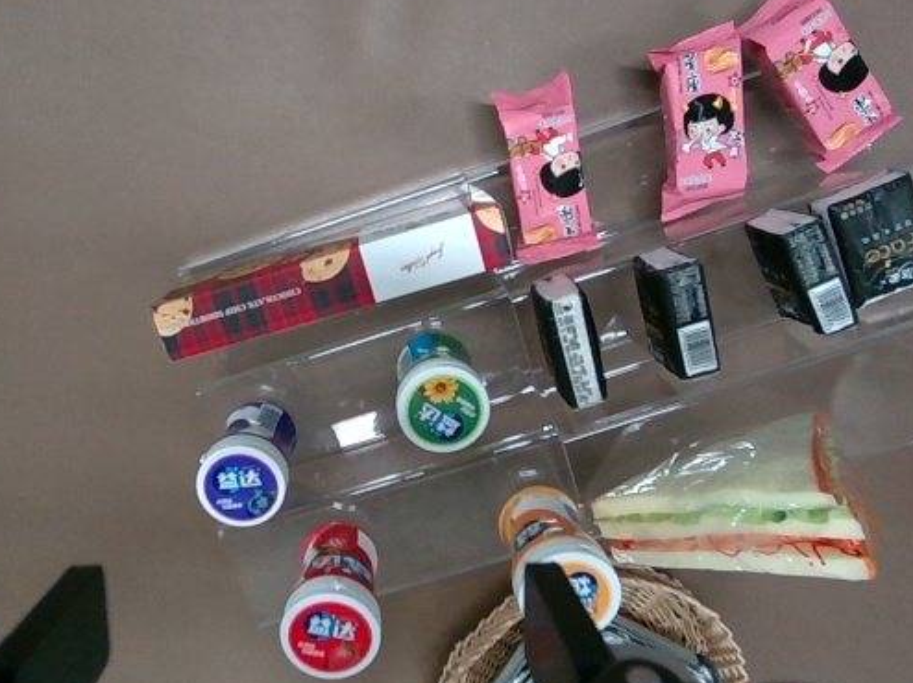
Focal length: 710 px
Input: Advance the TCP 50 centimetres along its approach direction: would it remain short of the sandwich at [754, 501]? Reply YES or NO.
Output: NO
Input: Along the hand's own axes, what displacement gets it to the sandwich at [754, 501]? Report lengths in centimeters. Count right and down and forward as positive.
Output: 21.1, 6.5, 20.8
